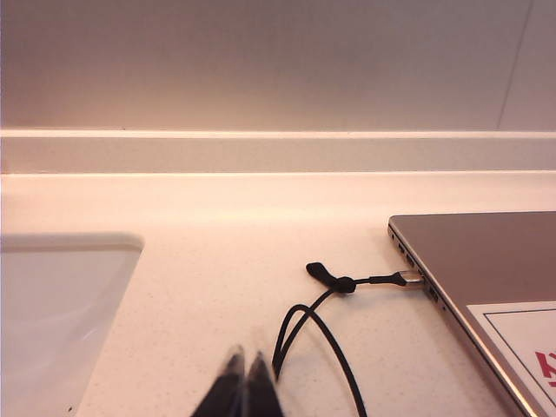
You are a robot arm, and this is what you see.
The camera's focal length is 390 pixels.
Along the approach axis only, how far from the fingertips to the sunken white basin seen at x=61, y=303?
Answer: 15.2 cm
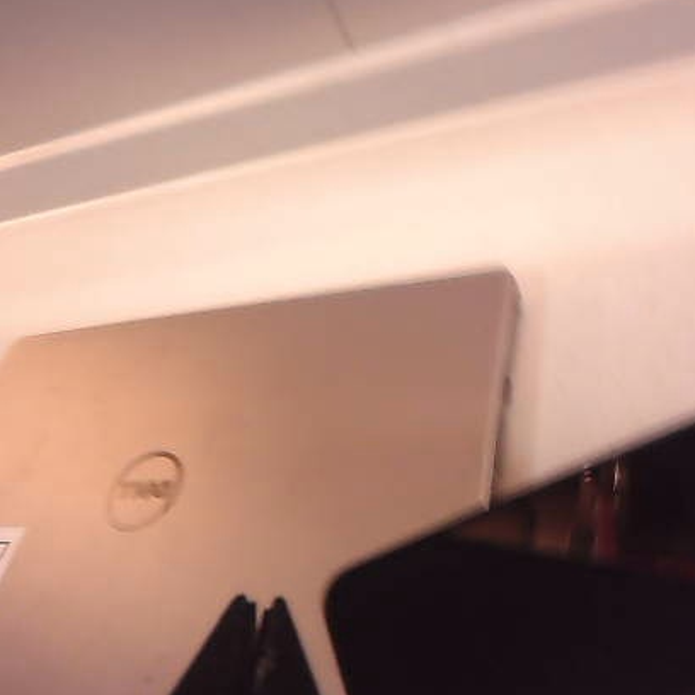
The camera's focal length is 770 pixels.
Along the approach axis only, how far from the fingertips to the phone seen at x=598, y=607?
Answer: 10.4 cm
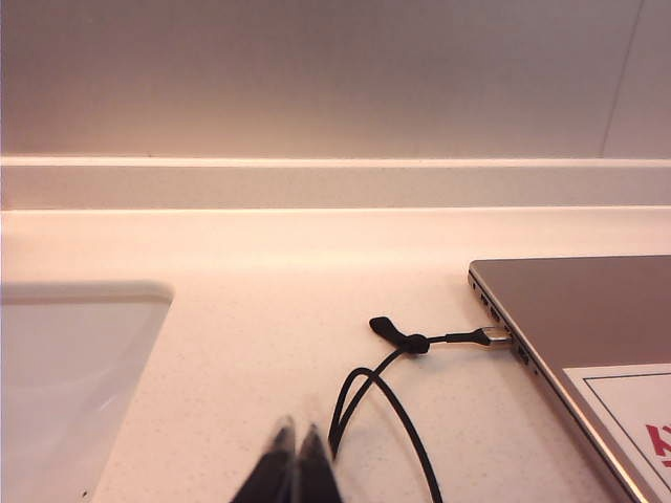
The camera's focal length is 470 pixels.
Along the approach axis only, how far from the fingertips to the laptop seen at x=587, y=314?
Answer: 18.9 cm
